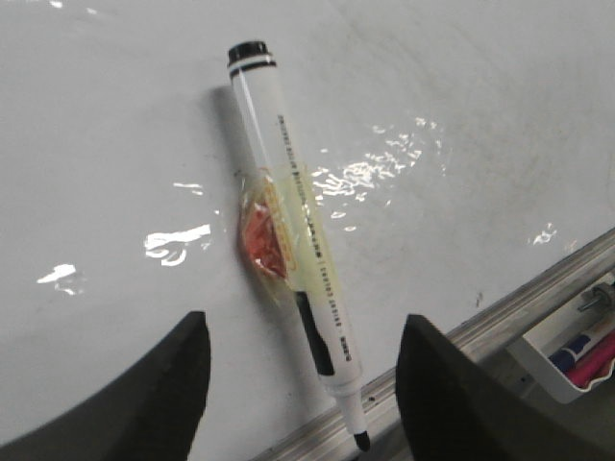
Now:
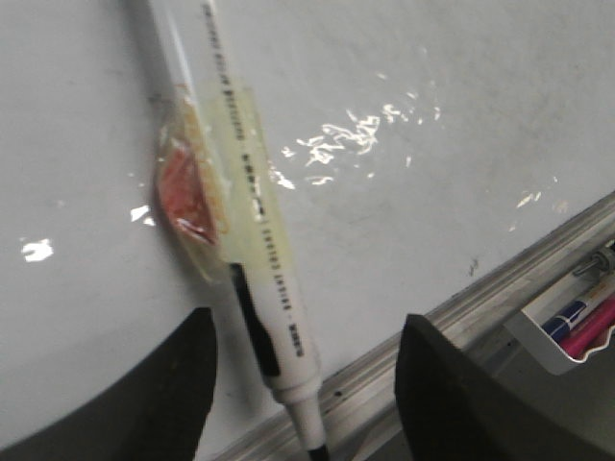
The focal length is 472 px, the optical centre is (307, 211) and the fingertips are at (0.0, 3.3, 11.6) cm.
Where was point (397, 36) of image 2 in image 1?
[408, 115]
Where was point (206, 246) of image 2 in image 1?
[278, 279]
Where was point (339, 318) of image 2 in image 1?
[372, 337]
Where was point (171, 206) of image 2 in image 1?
[252, 250]
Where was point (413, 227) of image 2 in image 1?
[427, 265]
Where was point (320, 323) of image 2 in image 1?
[359, 338]
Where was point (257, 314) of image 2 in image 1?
[317, 329]
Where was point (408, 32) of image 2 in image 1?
[417, 112]
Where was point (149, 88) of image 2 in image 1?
[233, 166]
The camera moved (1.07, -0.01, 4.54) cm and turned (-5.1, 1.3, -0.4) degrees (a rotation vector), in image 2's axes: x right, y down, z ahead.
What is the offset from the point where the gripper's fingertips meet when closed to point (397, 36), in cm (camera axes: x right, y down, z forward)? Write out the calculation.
In image 1: (408, 115)
Lens distortion: small
With the camera's turn undone = (408, 115) rotated by (5.1, -1.3, 0.4) degrees = (400, 72)
Disparity in y = 72 − 36 = 36 px
Pixels from centre = 72 − 211 = -139 px
Depth = (focal length × move down − pixels from centre × move ahead) / disparity = (472 × (-0.01) − (-139) × 4.54) / 36 = (-4.72 − (-631.06)) / 36 = 626.34 / 36 = 17.4 cm
Right of the camera = (x − centre x) × depth / focal length = (397 − 307) × 17.4 / 472 = 3.3 cm
Down from the camera = (y − centre y) × depth / focal length = (36 − 211) × 17.4 / 472 = -6.5 cm
From the fingertips = (right, down, depth) − fingertips = (3.3, -6.5, 17.4) − (0.0, 3.3, 11.6) = (3.3, -9.8, 5.8) cm
Between the fingers? no
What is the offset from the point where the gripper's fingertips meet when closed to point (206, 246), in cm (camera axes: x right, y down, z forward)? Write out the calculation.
In image 1: (278, 279)
Lens distortion: small
With the camera's turn undone = (278, 279) rotated by (5.1, -1.3, 0.4) degrees = (267, 236)
Disparity in x = 267 − 206 = 61 px
Pixels from centre = 267 − 307 = -40 px
Depth = (focal length × move right − pixels from centre × move ahead) / disparity = (472 × 1.07 − (-40) × 4.54) / 61 = (505.04 − (-181.6)) / 61 = 686.64 / 61 = 11.3 cm
Right of the camera = (x − centre x) × depth / focal length = (206 − 307) × 11.3 / 472 = -2.4 cm
Down from the camera = (y − centre y) × depth / focal length = (246 − 211) × 11.3 / 472 = 0.8 cm
From the fingertips = (right, down, depth) − fingertips = (-2.4, 0.8, 11.3) − (0.0, 3.3, 11.6) = (-2.4, -2.5, -0.3) cm
Between the fingers? no
